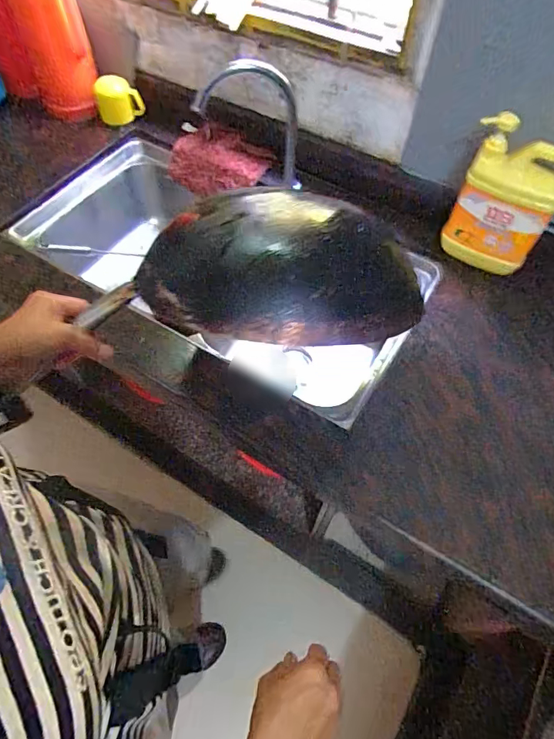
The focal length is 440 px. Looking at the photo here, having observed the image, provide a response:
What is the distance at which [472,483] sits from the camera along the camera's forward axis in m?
0.630

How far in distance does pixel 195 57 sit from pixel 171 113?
139 millimetres

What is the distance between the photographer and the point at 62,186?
94.0 cm

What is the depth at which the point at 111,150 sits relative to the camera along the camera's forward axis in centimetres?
100.6

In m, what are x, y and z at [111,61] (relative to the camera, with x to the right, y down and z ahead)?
(-0.363, -0.676, 0.981)

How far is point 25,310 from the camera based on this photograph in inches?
18.49

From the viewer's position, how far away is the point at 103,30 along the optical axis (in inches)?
36.92

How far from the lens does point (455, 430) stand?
667mm

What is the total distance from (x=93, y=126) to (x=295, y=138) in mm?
459

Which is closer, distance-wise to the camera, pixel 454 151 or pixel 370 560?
pixel 454 151

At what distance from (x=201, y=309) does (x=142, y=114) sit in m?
0.797

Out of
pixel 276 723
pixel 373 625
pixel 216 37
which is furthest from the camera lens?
pixel 373 625

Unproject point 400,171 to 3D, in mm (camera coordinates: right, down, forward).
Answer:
(239, -380, 863)

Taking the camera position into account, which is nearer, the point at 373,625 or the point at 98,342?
the point at 98,342

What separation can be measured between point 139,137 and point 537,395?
0.971m

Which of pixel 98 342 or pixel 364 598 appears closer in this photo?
pixel 98 342

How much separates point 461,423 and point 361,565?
0.704m

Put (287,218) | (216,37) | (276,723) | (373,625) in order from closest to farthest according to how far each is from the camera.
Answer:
(276,723), (287,218), (216,37), (373,625)

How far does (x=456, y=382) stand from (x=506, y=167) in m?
0.340

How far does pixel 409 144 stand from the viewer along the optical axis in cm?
82.5

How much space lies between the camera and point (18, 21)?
92.2 centimetres

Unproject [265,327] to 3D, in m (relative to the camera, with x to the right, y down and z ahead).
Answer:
(-0.011, -0.040, 0.427)

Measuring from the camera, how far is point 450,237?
2.631ft
